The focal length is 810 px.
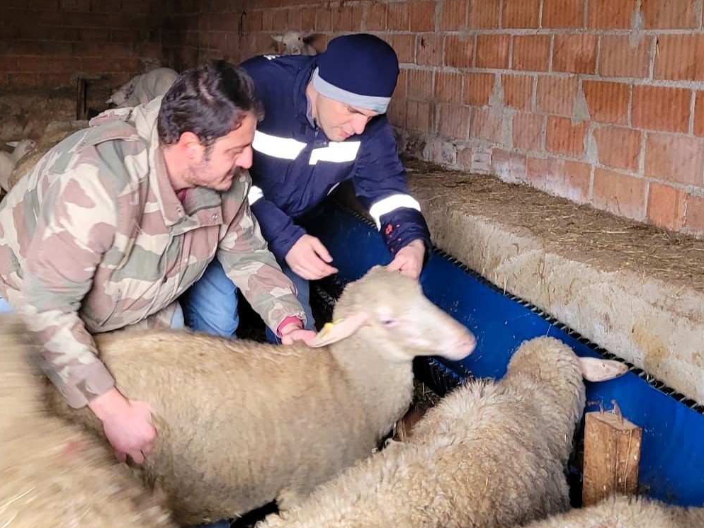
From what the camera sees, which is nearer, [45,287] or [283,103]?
[45,287]

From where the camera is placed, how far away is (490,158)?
509cm

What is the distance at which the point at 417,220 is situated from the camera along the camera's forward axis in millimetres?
3783

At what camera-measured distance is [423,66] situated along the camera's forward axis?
5.63 meters

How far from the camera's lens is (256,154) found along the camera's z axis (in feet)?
12.6

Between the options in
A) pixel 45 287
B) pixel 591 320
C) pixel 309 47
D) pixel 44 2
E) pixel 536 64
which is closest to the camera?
pixel 45 287

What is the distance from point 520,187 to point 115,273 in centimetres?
275

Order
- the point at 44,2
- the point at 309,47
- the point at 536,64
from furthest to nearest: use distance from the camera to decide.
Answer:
the point at 44,2 → the point at 309,47 → the point at 536,64

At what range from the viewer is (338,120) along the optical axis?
3451 mm

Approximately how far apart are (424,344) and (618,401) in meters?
0.83

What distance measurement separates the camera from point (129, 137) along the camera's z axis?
266 cm

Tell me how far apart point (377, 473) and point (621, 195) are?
2.37 m

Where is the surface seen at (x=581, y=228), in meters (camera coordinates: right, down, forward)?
(1.11, -0.17, 3.94)

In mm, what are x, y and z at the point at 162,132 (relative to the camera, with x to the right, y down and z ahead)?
(-617, -428, 2646)

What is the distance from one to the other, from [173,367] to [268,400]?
349mm

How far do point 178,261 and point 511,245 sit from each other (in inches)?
67.9

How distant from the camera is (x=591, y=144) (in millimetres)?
4202

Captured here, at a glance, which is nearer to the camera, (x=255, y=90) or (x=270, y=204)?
(x=255, y=90)

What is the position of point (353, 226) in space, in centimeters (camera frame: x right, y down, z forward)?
(1, -24, 522)

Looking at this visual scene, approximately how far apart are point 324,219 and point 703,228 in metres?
2.57

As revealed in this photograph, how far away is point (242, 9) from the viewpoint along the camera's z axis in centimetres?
899

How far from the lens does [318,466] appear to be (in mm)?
2930

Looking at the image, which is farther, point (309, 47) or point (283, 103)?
point (309, 47)
